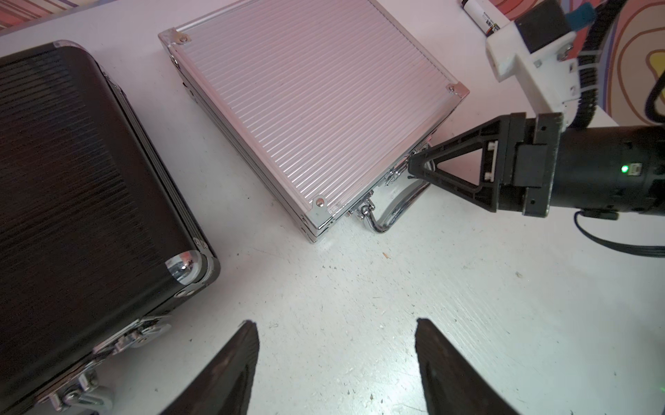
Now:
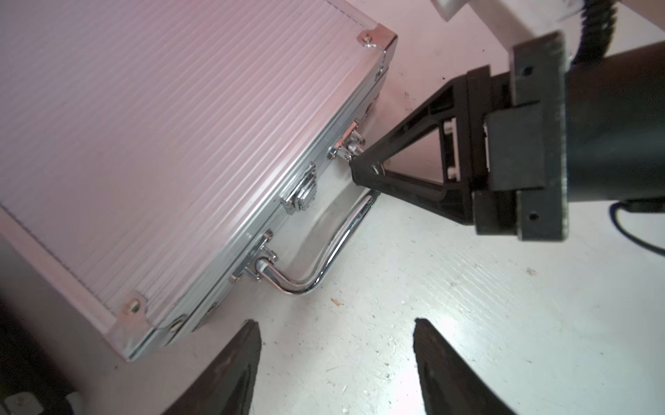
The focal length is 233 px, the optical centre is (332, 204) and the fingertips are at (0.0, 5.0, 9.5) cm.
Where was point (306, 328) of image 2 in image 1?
[363, 266]
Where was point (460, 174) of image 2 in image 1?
[494, 177]
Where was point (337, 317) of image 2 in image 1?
[385, 265]
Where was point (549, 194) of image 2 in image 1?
[542, 190]
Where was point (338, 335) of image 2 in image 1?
[384, 277]
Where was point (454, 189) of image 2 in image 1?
[487, 187]
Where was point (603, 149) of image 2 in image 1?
[574, 176]
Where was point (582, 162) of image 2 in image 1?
[562, 181]
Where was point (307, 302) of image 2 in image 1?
[366, 249]
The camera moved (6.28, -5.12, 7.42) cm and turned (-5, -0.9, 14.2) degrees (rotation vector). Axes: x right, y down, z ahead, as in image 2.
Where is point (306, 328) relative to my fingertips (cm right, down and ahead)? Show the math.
Match in image 1: (363, 266)
Lens distortion: small
With the camera's turn undone = (363, 266) rotated by (5, 0.9, -14.2) degrees = (378, 235)
Parallax in y = 235 - 328 = -93 px
Pixels from centre = 235 - 204 = 31 px
Depth = (focal length · move down - pixels from centre · move ahead) / parallax = (233 · (-5.12) - 31 · 7.42) / (-93) = (-1192.96 - 230.02) / (-93) = -1422.98 / (-93) = 15.3 cm
Right of the camera ≈ -1.7 cm
Down from the camera ≈ 7.6 cm
Offset = (right, down, depth) - fingertips = (-1.7, 7.6, 15.3) - (0.0, 5.0, 9.5) = (-1.7, 2.6, 5.8) cm
If I closed now, would that point be between the fingertips? no
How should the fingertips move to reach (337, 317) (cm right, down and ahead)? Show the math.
Match in image 1: (385, 265)
Lens distortion: small
With the camera's turn undone = (385, 265) rotated by (5, 0.9, -14.2) degrees = (399, 229)
Parallax in y = 229 - 317 = -88 px
Pixels from centre = 229 - 204 = 25 px
Depth = (focal length · move down - pixels from centre · move ahead) / parallax = (233 · (-5.12) - 25 · 7.42) / (-88) = (-1192.96 - 185.5) / (-88) = -1378.46 / (-88) = 15.7 cm
Right of the camera ≈ 0.3 cm
Down from the camera ≈ 7.2 cm
Offset = (right, down, depth) - fingertips = (0.3, 7.2, 15.7) - (0.0, 5.0, 9.5) = (0.3, 2.2, 6.2) cm
If I closed now, would that point be between the fingertips? no
